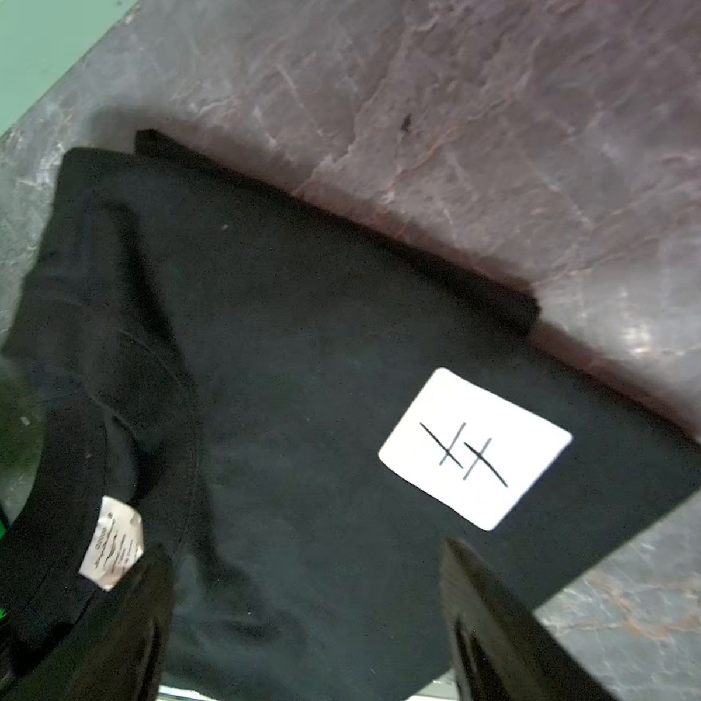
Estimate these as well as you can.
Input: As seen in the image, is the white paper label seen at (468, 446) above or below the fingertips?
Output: Above
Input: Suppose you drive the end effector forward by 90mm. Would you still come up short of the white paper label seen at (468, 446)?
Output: No
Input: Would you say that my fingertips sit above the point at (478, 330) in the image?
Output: No
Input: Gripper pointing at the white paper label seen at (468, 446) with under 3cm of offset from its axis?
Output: No
